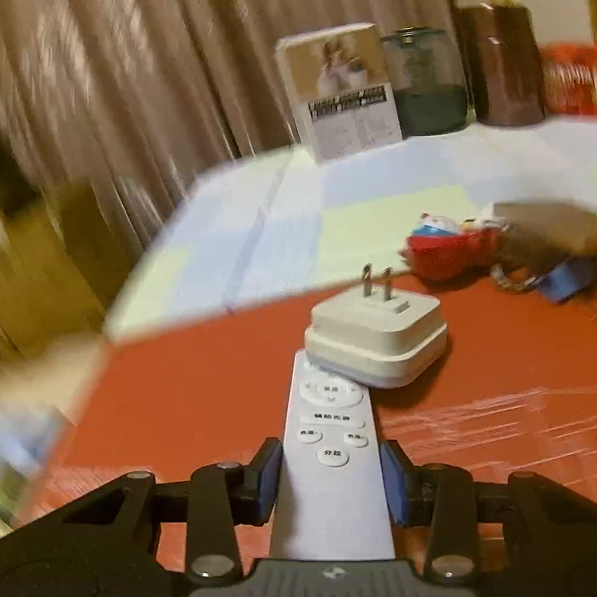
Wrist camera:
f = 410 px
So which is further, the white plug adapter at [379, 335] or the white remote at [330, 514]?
the white plug adapter

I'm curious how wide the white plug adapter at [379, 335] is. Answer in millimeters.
approx. 66 mm

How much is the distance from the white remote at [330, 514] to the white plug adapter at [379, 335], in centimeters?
approx. 8.2 cm

